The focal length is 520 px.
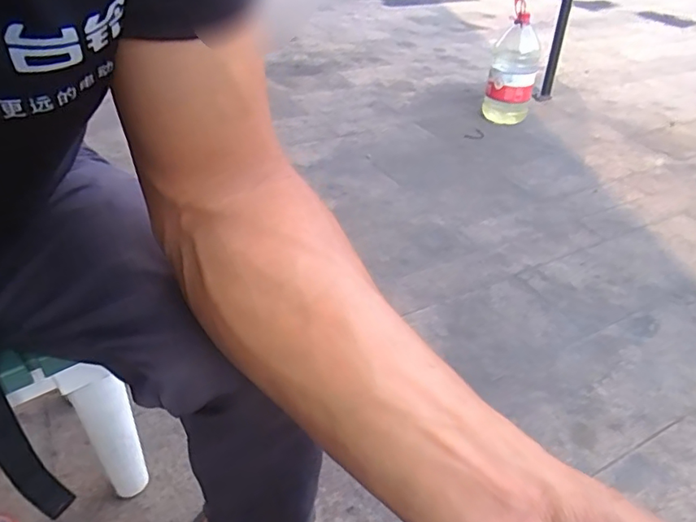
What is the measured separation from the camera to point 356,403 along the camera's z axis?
21.5 cm

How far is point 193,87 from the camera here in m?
0.238

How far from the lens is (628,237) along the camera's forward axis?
1.220 metres

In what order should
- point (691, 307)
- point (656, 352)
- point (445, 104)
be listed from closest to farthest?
point (656, 352), point (691, 307), point (445, 104)

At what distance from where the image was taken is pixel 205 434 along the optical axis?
405 millimetres

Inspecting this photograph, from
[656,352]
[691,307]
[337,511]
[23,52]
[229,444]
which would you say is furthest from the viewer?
[691,307]

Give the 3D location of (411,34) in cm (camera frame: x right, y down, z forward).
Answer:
(30.4, -107.8, 248.2)

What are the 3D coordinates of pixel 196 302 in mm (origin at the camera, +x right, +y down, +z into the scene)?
(-77, 21, 266)

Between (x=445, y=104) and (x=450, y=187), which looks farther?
(x=445, y=104)

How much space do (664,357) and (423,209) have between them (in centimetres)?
60.9

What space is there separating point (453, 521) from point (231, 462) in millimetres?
278

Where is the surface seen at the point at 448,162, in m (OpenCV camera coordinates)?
(0.279, -0.275, 1.451)

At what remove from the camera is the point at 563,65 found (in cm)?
212.5

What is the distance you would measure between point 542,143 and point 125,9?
1625 millimetres

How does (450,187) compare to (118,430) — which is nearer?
(118,430)

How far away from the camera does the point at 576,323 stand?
1026 millimetres

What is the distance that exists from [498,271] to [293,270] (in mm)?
926

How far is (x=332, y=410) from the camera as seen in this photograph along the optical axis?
21.9 cm

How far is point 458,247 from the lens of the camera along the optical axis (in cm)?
118.6

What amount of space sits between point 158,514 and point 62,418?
0.227 meters

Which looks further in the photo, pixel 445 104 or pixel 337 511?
pixel 445 104

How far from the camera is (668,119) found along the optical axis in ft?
6.271

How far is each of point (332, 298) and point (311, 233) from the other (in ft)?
0.136
